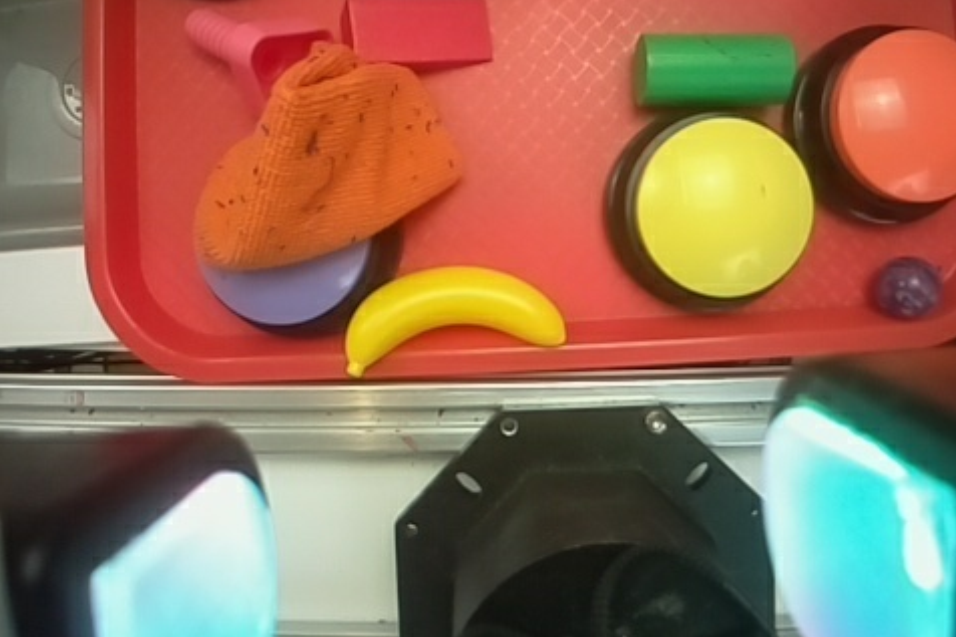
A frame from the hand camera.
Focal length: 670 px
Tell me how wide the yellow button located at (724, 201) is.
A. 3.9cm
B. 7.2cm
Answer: B
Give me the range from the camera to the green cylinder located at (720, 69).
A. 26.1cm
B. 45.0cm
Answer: A
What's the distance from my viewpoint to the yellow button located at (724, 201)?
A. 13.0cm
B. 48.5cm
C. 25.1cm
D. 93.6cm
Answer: C
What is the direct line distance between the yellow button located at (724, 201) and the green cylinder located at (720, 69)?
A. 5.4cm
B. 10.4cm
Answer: A
